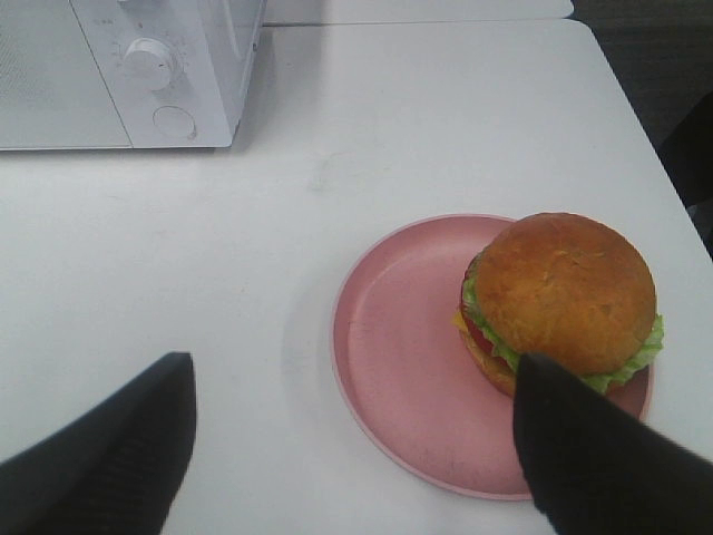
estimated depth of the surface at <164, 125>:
50.2 cm
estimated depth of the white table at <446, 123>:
56.3 cm
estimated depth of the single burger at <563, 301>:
29.4 cm
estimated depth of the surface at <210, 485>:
34.1 cm
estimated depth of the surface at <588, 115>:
56.7 cm
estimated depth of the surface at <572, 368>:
30.2 cm
